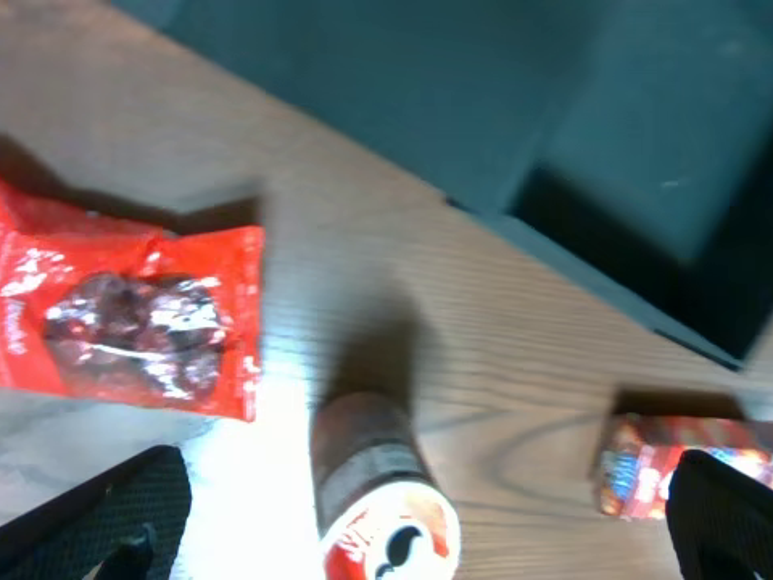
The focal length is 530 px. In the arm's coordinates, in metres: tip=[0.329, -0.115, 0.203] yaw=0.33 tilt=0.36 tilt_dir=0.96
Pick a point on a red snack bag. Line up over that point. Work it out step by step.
Red snack bag: pixel (71, 305)
Going straight down, the gripper lands at: (311, 260)
Gap right in the picture: about -0.110 m
Gap up in the picture: about -0.009 m
Picture right, in the arm's axes = (cos(yaw), sin(yaw)) = (cos(0.33), sin(0.33)) = (0.946, 0.324)
Picture up, in the arm's axes = (-sin(yaw), cos(yaw)) = (-0.324, 0.946)
Move = gap right * picture right + gap up * picture up = -0.110 * (0.946, 0.324) + (-0.009) * (-0.324, 0.946) = (-0.101, -0.044) m
Goal = tip + move = (0.329, -0.115) + (-0.101, -0.044) = (0.228, -0.159) m
Length of the move = sqrt((-0.101)^2 + (-0.044)^2) = 0.110 m
Lined up before moving (within 0.02 m)? 0.110 >= 0.02, so no
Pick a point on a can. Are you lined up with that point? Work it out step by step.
Can: pixel (385, 514)
Going straight down, the gripper lands at: (311, 260)
Gap right in the picture: about 0.024 m
Gap up in the picture: about -0.113 m
Picture right, in the arm's axes = (cos(yaw), sin(yaw)) = (cos(0.33), sin(0.33)) = (0.946, 0.324)
Picture up, in the arm's axes = (-sin(yaw), cos(yaw)) = (-0.324, 0.946)
Move = gap right * picture right + gap up * picture up = 0.024 * (0.946, 0.324) + (-0.113) * (-0.324, 0.946) = (0.059, -0.099) m
Goal = tip + move = (0.329, -0.115) + (0.059, -0.099) = (0.388, -0.214) m
Length of the move = sqrt(0.059^2 + (-0.099)^2) = 0.115 m
Lined up (within 0.02 m)? 0.115 >= 0.02, so no
